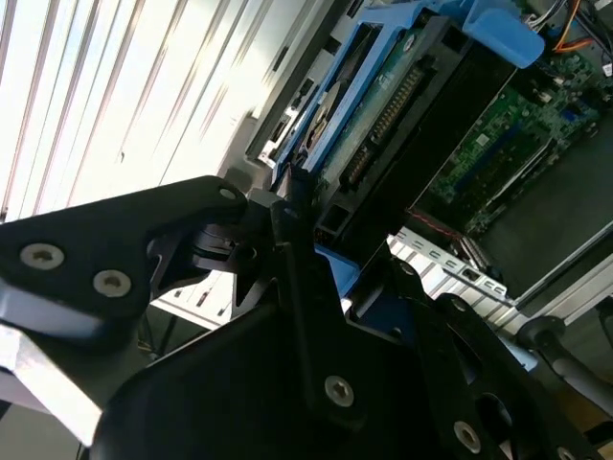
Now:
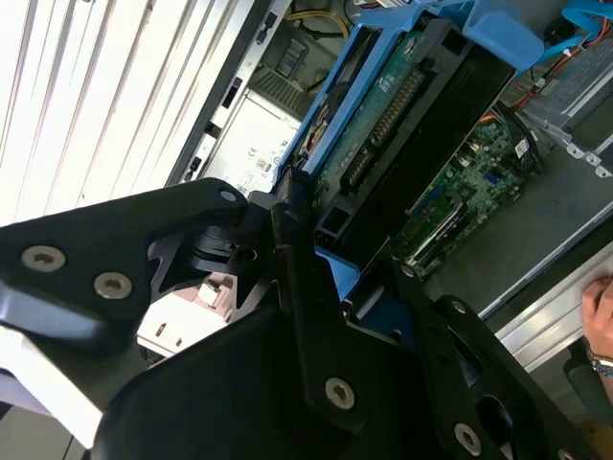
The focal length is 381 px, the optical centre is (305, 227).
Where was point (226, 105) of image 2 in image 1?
[351, 14]
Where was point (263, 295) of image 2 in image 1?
on the gripper
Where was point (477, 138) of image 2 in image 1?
[558, 72]
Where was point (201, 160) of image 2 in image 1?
[313, 82]
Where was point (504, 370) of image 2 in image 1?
on the gripper
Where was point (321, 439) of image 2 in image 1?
on the gripper
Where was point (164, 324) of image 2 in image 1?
[206, 293]
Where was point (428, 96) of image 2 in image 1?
moved
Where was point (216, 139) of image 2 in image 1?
[334, 56]
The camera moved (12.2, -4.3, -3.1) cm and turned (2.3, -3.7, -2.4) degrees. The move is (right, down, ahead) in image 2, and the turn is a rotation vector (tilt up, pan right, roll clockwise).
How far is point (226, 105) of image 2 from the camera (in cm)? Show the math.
Same point in image 1: (351, 14)
Lens distortion: small
Without the rotation = (351, 14) rotated by (-2.3, 3.7, 2.4) degrees = (383, 34)
Parallax in x = 383 − 226 = 157 px
Pixels from centre = 383 − 305 = 78 px
Depth = (focal length × move right − pixels from centre × move ahead) / parallax = (381 × 12.2 − 78 × (-3.1)) / 157 = (4648.2 − (-241.8)) / 157 = 4890 / 157 = 31.1 cm
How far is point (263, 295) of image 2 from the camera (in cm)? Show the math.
Same point in image 1: it moves with the camera, so can't triangulate
Estimated depth ≈ 9.8 cm
